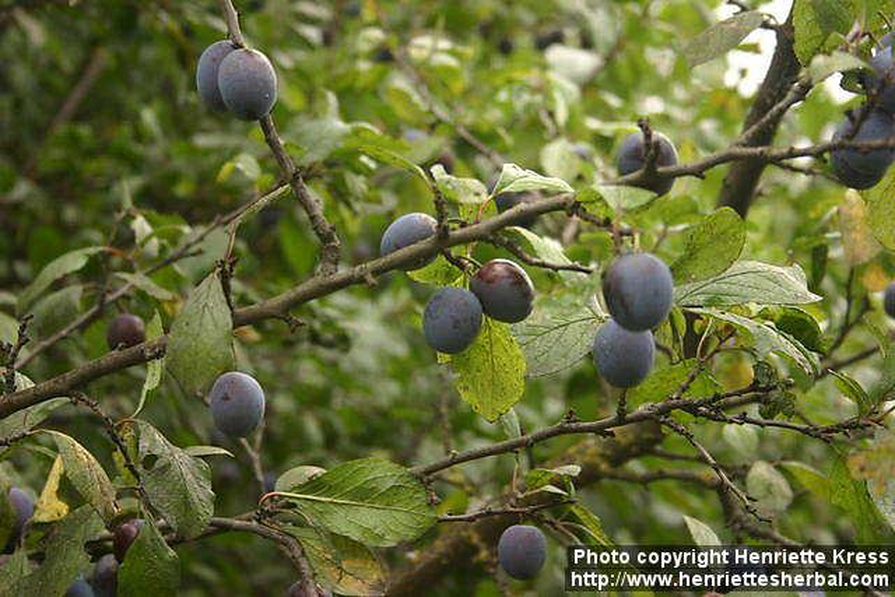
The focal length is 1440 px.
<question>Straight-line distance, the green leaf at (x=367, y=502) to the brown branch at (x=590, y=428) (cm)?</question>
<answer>8.4 centimetres</answer>
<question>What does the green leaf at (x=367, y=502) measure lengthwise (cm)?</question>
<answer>5.4 centimetres</answer>
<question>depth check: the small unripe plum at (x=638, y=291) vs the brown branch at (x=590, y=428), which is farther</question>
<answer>the brown branch</answer>
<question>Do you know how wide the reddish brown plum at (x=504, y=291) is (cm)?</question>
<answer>2.2 centimetres</answer>
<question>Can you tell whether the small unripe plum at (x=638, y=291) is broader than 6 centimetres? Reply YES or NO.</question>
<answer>NO</answer>
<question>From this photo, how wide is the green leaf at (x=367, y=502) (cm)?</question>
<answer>3.0 centimetres</answer>
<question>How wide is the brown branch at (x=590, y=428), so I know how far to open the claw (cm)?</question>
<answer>0.4 centimetres</answer>
